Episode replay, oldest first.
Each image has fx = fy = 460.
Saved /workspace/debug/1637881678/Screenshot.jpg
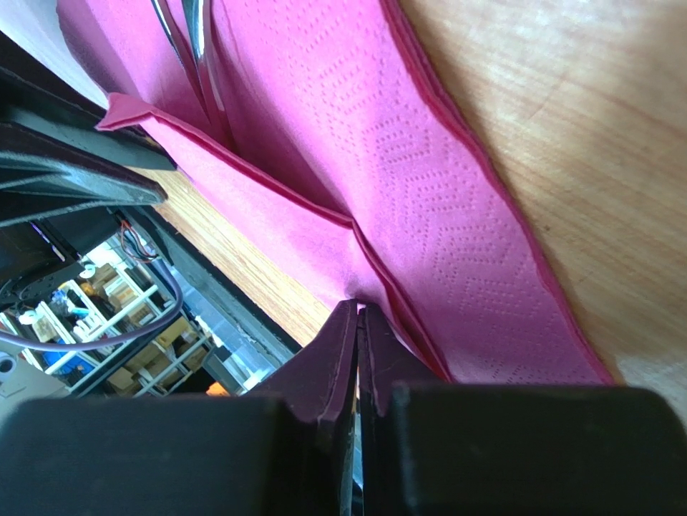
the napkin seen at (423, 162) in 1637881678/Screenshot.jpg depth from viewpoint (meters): 0.076
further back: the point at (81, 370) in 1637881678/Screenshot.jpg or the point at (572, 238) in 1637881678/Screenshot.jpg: point at (81, 370) in 1637881678/Screenshot.jpg
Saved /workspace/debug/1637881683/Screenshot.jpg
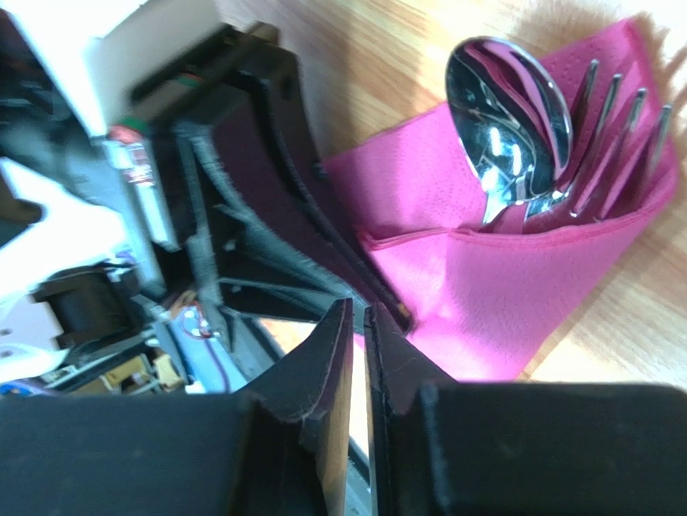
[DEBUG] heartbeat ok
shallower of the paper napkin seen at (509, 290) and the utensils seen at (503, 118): utensils
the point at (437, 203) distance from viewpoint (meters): 0.153
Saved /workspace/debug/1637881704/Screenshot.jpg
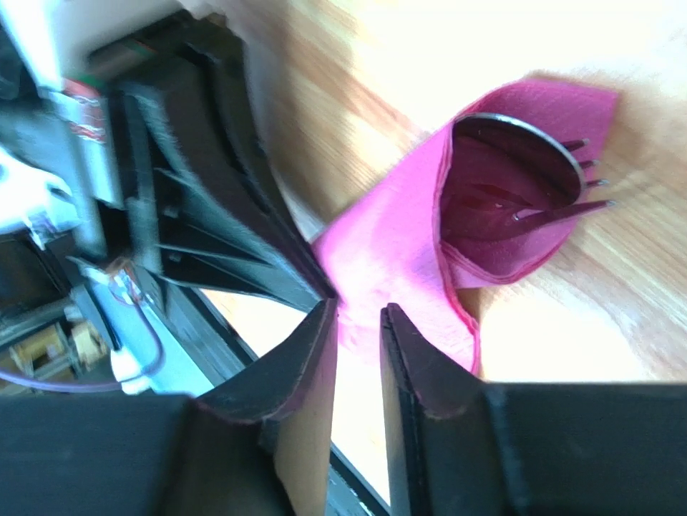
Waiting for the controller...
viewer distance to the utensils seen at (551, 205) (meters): 0.131
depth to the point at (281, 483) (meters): 0.066
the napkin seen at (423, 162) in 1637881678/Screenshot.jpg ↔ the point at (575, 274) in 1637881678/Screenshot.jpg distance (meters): 0.030
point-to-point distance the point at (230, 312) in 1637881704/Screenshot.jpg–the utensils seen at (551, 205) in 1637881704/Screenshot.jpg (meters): 0.299
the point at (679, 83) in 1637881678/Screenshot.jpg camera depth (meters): 0.043
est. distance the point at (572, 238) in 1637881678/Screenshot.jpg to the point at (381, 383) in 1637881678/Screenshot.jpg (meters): 0.040
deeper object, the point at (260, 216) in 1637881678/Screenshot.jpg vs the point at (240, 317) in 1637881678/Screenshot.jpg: point at (240, 317) in 1637881678/Screenshot.jpg
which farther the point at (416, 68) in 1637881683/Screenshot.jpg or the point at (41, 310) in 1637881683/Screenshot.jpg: point at (41, 310) in 1637881683/Screenshot.jpg
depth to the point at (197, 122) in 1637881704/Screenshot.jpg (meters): 0.156
